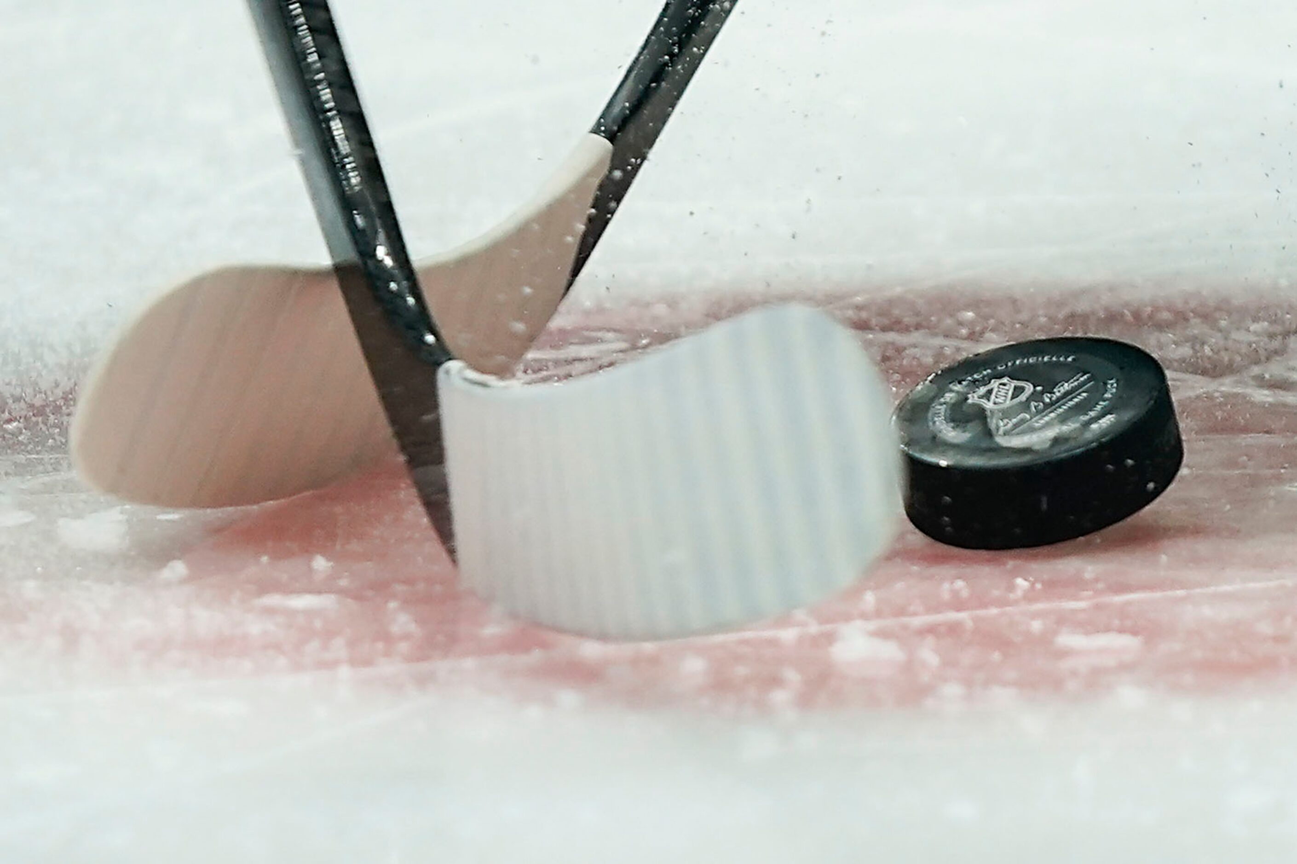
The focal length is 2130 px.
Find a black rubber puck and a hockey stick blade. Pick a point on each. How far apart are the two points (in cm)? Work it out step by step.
Black rubber puck: at (1036, 442), depth ≈ 61.3 cm
Hockey stick blade: at (304, 361), depth ≈ 65.8 cm
Gap in the image plane ≈ 22.0 cm
Depth gap = 65.8 − 61.3 = 4.5 cm
Straight-line distance = √(gap in the image plane² + depth gap²) = √(22.0² + 4.5²) = 22.5 cm
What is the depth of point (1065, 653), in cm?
54.2
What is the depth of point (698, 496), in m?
0.481
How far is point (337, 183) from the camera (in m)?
0.654
